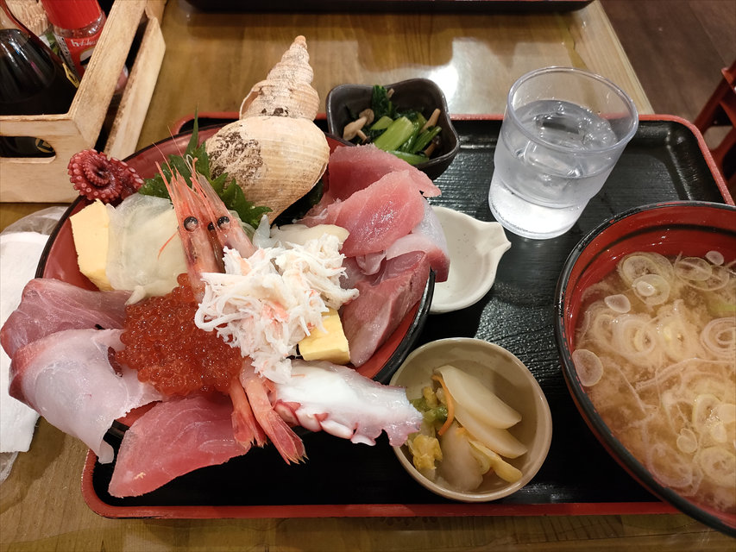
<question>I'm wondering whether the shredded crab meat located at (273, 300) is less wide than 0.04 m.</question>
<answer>No.</answer>
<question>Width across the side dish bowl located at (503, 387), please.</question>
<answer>I'd put it at 0.085 m.</answer>
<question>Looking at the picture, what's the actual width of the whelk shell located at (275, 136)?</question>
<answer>0.058 m or so.</answer>
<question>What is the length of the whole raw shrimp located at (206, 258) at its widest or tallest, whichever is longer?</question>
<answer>Roughly 0.149 m at its longest.</answer>
